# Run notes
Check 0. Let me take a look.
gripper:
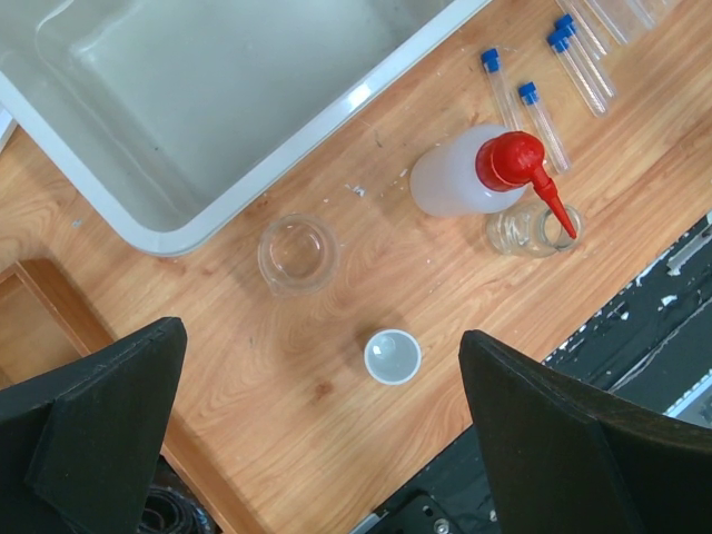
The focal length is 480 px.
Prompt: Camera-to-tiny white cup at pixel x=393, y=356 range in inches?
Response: 15.6 inches.

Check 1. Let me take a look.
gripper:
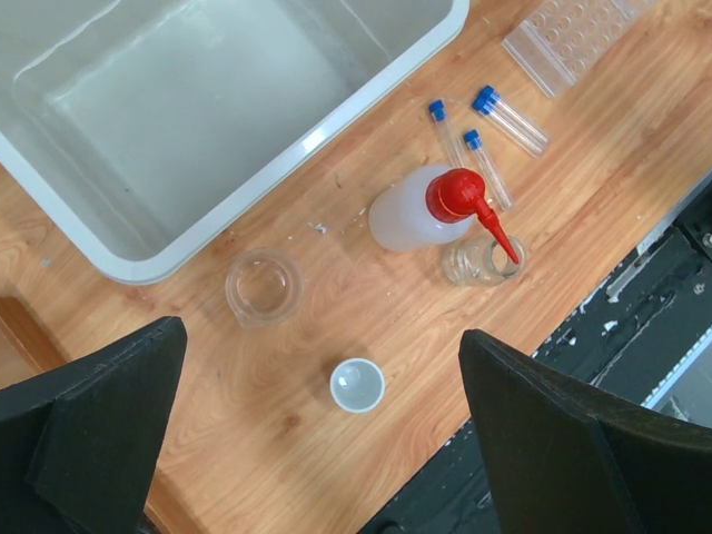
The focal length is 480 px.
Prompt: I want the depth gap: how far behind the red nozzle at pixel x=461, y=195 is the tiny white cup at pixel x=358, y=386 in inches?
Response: 4.0 inches.

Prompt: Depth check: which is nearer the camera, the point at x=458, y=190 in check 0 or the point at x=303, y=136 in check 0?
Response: The point at x=303, y=136 in check 0.

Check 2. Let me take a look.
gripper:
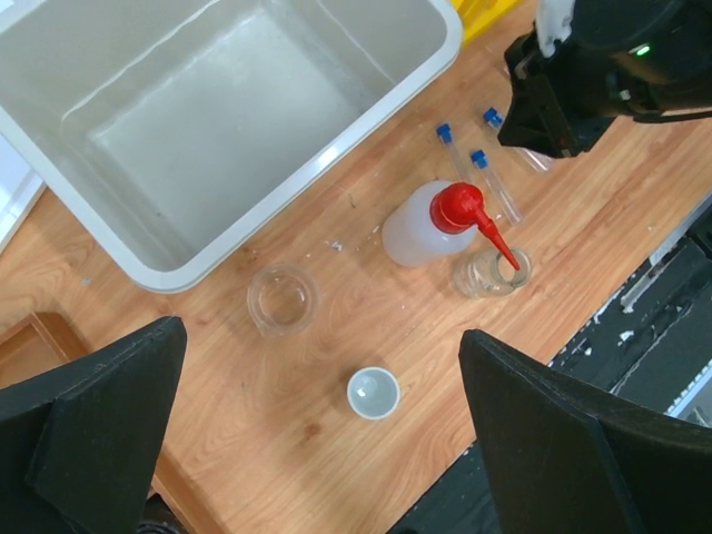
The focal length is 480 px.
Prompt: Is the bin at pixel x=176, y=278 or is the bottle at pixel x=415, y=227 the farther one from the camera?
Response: The bottle.

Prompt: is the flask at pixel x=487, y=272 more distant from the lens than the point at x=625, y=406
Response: Yes.

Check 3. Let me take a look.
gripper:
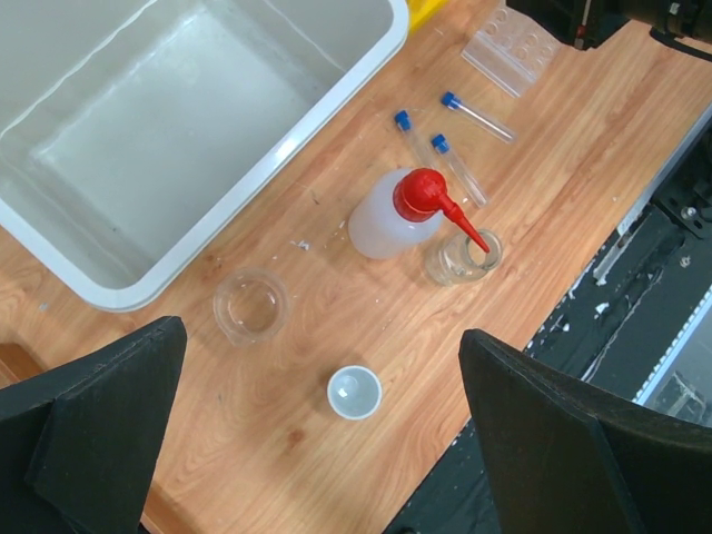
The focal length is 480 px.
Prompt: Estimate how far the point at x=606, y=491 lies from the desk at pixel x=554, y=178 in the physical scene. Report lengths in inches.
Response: 18.8 inches.

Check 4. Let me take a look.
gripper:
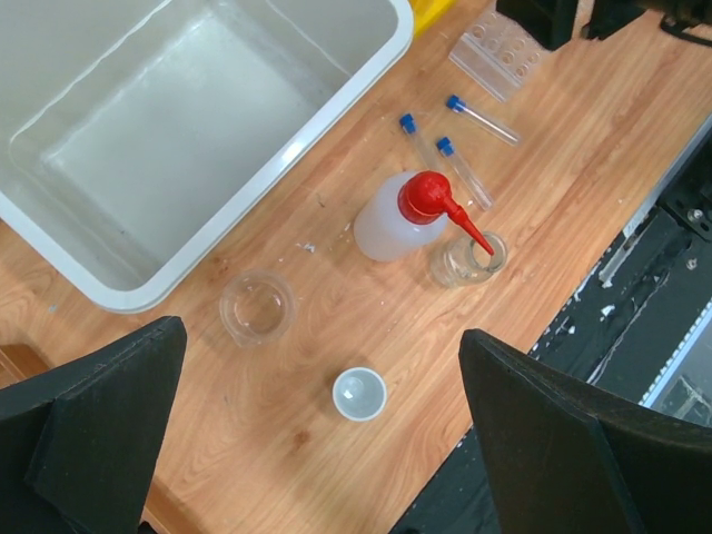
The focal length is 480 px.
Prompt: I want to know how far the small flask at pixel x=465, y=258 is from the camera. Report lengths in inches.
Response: 16.9 inches.

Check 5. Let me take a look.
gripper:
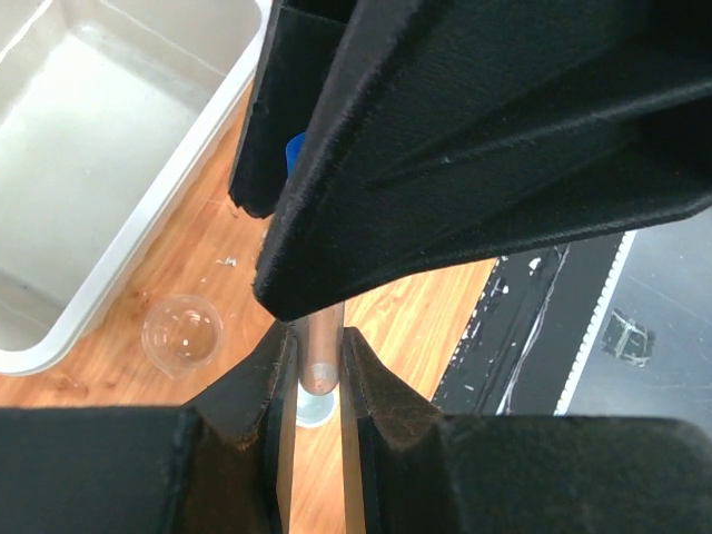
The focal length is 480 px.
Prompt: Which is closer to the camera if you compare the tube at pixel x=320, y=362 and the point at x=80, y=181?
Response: The tube at pixel x=320, y=362.

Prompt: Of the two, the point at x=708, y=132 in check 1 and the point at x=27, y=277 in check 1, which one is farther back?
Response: The point at x=708, y=132 in check 1.

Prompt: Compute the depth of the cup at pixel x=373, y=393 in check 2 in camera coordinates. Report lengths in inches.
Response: 16.8 inches.

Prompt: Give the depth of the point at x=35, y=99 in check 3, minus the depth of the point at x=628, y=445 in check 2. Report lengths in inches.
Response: 11.7 inches.

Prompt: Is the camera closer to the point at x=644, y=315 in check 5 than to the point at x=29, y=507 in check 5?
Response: No.

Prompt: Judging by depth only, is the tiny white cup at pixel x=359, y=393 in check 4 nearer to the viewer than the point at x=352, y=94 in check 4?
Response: No.

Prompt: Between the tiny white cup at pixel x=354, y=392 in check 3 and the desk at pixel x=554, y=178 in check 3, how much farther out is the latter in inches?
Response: 3.7 inches.

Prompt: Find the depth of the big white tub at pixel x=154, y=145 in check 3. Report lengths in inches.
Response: 16.7 inches.

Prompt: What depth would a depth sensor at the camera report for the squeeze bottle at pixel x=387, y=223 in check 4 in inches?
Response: 14.3 inches.

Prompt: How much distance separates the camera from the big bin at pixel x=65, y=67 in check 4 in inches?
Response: 14.4 inches.

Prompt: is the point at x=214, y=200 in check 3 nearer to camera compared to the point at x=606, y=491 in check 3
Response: No.

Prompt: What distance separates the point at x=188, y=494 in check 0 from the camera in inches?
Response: 13.6 inches.

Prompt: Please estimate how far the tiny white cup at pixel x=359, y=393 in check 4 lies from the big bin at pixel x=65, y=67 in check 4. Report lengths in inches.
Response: 14.2 inches.

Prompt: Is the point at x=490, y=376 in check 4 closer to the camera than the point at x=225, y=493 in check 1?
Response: Yes.

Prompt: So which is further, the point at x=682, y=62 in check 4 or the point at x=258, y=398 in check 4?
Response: The point at x=682, y=62 in check 4.

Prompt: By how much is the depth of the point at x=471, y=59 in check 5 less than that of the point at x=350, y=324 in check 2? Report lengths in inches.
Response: 15.4 inches.

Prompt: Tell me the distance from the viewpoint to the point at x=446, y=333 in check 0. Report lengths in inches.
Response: 16.9 inches.

